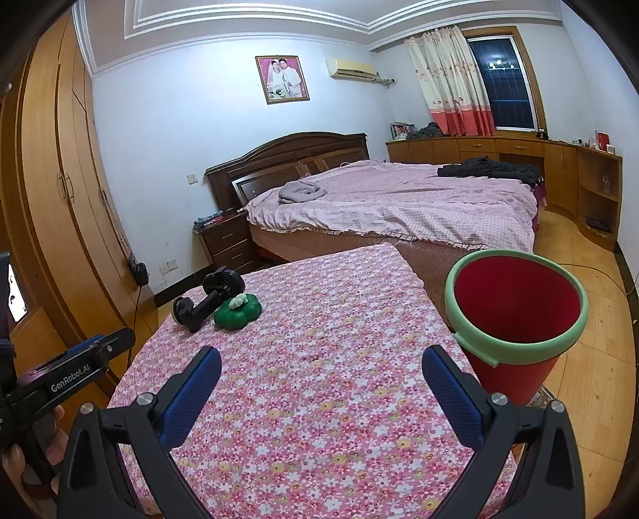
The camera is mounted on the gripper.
distance from camera to point (x=447, y=249)?
(A) 28.4 inches (B) 83.8 inches (C) 48.8 inches (D) 16.5 inches
A

Is point (x=288, y=359) further away from the camera than point (x=292, y=298)?
(A) Yes (B) No
B

Tell me how far into the scene point (x=166, y=300) sits, measured from the camera.
(A) 79.6 inches (B) 44.8 inches (C) 141.2 inches
A

Depth-wise, how much farther is point (x=421, y=80) than point (x=257, y=357)?
(A) 21.9 inches (B) 42.0 inches (C) 80.3 inches
C

Guess how far point (x=254, y=308) is from the lens.
(A) 17.1 inches (B) 34.0 inches (C) 67.7 inches
A

Not the pixel distance, the real one: how far is point (x=292, y=298) from point (x=447, y=249)?
(A) 13.1 inches (B) 21.8 inches
B

